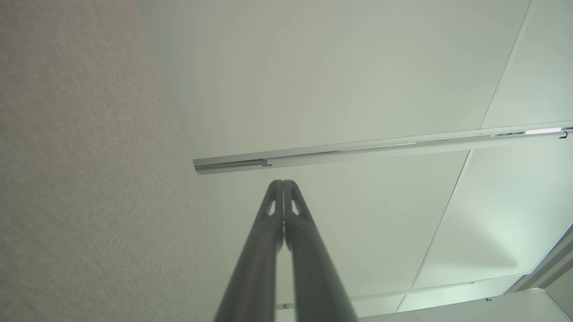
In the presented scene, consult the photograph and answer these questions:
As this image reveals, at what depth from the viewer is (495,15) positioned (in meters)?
0.59

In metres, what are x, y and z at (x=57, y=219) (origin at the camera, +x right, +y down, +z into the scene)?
(-0.158, 0.035, 0.143)

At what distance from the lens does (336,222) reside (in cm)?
96.4

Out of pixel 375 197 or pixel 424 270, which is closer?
pixel 375 197

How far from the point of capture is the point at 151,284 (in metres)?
0.23

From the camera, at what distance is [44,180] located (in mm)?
137

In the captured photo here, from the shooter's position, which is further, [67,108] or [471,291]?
[471,291]

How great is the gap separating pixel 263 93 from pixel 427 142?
615 mm

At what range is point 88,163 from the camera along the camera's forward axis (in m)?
0.17

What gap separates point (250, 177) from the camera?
0.80 metres

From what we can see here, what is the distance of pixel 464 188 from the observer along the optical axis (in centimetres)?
92.9

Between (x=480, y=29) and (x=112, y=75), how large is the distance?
888mm

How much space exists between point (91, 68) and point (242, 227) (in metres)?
0.81

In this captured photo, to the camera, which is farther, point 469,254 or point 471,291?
point 471,291

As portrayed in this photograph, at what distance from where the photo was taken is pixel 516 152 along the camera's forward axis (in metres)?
0.86

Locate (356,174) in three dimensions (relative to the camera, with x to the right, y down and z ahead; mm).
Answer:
(265, 20, 841)

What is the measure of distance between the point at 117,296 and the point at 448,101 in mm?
933

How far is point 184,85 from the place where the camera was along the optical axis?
1.992ft

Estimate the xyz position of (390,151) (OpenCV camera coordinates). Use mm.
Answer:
(376, -63, 796)

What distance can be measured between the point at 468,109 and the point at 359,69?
17.18 inches

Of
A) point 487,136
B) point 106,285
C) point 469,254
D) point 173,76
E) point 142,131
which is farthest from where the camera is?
point 469,254

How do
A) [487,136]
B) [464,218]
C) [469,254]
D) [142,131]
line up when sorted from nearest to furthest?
[142,131]
[487,136]
[464,218]
[469,254]

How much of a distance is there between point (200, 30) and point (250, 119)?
10.26 inches
